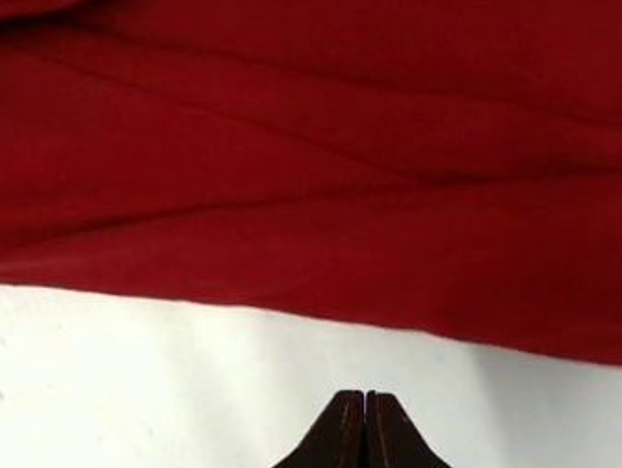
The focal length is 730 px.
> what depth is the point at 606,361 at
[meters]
Around 0.189 m.
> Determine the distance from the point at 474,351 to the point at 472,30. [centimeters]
Around 8.7 cm.
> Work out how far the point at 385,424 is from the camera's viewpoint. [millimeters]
Around 116 mm.
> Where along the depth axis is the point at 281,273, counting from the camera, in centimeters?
Around 20.3 cm.
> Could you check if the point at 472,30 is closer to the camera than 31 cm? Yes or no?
Yes.
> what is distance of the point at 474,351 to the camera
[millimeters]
Around 204 mm.
